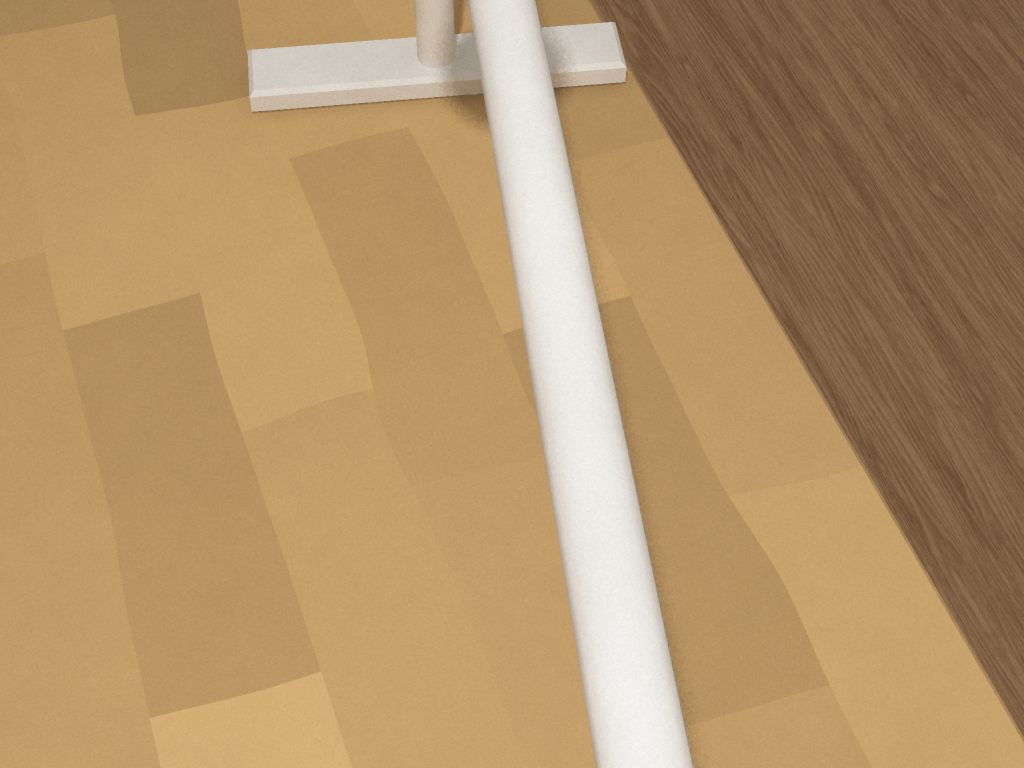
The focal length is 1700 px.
The range from the camera to the spot at pixel (444,33) is 2.3 feet.
Weighing the spot at pixel (546,30) against the spot at pixel (964,262) for camera distance, the nearer is the spot at pixel (546,30).
Looking through the camera, the spot at pixel (32,54) is about 2.4 feet away.
The 3D distance between the spot at pixel (444,33) and the spot at pixel (32,54) comes to 0.6 feet.
Between the spot at pixel (1011,414) and the spot at pixel (614,13), the one that comes first in depth is the spot at pixel (1011,414).
